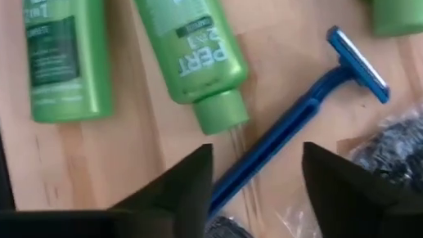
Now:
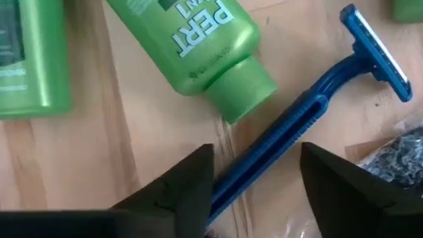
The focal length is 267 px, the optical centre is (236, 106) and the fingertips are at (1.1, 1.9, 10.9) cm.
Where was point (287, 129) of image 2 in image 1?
[286, 127]
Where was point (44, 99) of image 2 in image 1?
[94, 106]
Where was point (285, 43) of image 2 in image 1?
[283, 56]
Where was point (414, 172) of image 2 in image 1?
[393, 161]
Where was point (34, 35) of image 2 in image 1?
[86, 57]
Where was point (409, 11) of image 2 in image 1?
[385, 28]
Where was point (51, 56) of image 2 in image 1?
[97, 72]
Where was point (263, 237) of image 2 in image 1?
[270, 217]
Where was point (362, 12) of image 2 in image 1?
[345, 31]
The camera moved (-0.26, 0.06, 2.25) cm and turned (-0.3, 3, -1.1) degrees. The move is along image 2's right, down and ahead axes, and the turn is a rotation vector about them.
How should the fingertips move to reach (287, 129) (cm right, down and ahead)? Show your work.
Match in image 1: (286, 127)
Lens distortion: small
Without the rotation = (286, 127) rotated by (0.3, -3, 1.1) degrees = (271, 126)
Parallax in x = 271 - 287 = -16 px
Pixels from centre = 271 - 236 = 35 px
Depth = (focal length × move right - pixels from centre × move ahead) / parallax = (267 × (-0.26) - 35 × 2.25) / (-16) = (-69.42 - 78.75) / (-16) = -148.17 / (-16) = 9.3 cm
Right of the camera = (x - centre x) × depth / focal length = (287 - 236) × 9.3 / 267 = 1.8 cm
Down from the camera = (y - centre y) × depth / focal length = (129 - 106) × 9.3 / 267 = 0.8 cm
Offset = (right, down, depth) - fingertips = (1.8, 0.8, 9.3) - (1.1, 1.9, 10.9) = (0.7, -1.1, -1.6) cm
Would the fingertips close on that exact spot? maybe
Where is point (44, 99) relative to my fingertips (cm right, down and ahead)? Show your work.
Match in image 1: (94, 106)
Lens distortion: small
Without the rotation = (94, 106) rotated by (0.3, -3, 1.1) degrees = (76, 102)
Parallax in x = 76 - 44 = 32 px
Pixels from centre = 76 - 236 = -160 px
Depth = (focal length × move right - pixels from centre × move ahead) / parallax = (267 × (-0.26) - (-160) × 2.25) / 32 = (-69.42 - (-360)) / 32 = 290.58 / 32 = 9.1 cm
Right of the camera = (x - centre x) × depth / focal length = (44 - 236) × 9.1 / 267 = -6.5 cm
Down from the camera = (y - centre y) × depth / focal length = (99 - 106) × 9.1 / 267 = -0.2 cm
Offset = (right, down, depth) - fingertips = (-6.5, -0.2, 9.1) - (1.1, 1.9, 10.9) = (-7.6, -2.1, -1.8) cm
Would the fingertips close on that exact spot? no
